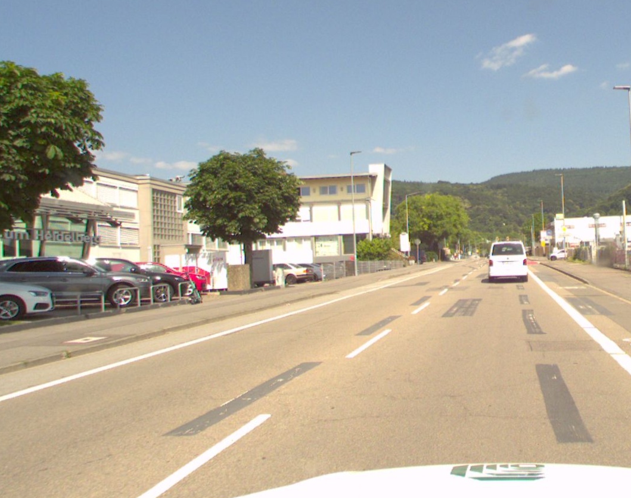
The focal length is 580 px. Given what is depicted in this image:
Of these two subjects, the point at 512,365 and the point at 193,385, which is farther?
the point at 193,385

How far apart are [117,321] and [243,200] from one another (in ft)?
36.0

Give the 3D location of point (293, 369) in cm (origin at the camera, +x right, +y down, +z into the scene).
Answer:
(-19, 160, 819)

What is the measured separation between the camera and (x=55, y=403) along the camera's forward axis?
25.7 ft

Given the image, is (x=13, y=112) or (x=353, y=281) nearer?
(x=13, y=112)

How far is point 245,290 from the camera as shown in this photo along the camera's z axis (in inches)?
1083

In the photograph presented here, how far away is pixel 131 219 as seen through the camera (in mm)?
51972

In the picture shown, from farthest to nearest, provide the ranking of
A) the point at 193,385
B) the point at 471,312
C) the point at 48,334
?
the point at 48,334 > the point at 471,312 > the point at 193,385

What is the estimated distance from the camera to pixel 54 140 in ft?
52.4

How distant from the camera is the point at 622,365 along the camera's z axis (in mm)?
6741

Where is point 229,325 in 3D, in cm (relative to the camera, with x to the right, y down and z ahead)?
(-188, 188, 1561)

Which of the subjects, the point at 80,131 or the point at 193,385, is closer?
the point at 193,385

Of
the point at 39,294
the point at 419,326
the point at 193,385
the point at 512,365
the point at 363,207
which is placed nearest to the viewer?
the point at 512,365

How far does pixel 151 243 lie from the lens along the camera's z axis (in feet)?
172

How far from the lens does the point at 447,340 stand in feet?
31.6

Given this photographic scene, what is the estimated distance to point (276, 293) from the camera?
89.8 feet

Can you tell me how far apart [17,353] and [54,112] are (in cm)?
586

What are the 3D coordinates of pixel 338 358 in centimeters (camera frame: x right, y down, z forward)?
(41, 159, 879)

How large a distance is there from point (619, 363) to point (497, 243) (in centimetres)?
1944

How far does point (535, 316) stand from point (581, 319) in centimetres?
121

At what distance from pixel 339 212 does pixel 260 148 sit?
142 ft

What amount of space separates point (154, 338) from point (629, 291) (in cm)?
1376

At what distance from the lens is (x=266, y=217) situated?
2807 cm
